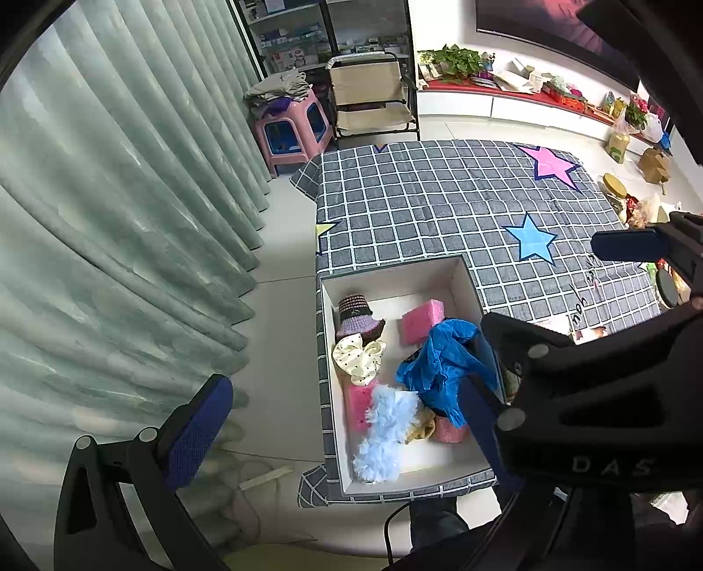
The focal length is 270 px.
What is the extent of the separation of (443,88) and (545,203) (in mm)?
1417

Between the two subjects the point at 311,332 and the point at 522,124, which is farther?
the point at 522,124

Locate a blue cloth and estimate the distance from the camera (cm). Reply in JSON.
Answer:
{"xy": [440, 365], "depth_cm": 30.4}

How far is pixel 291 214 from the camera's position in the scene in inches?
52.72

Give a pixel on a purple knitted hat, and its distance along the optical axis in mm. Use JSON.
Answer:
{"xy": [357, 317], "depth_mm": 389}

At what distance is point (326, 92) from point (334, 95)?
0.171ft

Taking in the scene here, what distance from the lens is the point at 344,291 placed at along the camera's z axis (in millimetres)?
406

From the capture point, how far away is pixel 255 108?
43.16 inches

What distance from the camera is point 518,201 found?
48.0cm

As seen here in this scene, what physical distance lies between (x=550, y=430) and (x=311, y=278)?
112.2 centimetres

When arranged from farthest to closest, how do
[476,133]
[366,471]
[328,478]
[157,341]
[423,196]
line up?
[476,133], [157,341], [423,196], [328,478], [366,471]

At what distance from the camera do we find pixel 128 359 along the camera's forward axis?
473 millimetres

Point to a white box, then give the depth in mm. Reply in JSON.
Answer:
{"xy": [396, 275], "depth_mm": 380}

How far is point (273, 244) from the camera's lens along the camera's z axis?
1268 millimetres

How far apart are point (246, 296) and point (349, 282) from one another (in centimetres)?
90.1

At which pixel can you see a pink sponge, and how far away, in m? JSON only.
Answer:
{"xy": [422, 319], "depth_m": 0.365}

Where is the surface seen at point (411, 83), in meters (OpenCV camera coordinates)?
(0.381, -1.237, 1.144)

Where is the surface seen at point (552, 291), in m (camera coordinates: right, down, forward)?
(0.385, -0.014, 0.393)

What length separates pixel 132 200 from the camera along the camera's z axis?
510 millimetres

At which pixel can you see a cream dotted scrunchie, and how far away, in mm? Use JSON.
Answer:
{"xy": [358, 358], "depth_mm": 338}

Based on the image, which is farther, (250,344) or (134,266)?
(250,344)

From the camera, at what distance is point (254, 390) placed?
97.3 cm
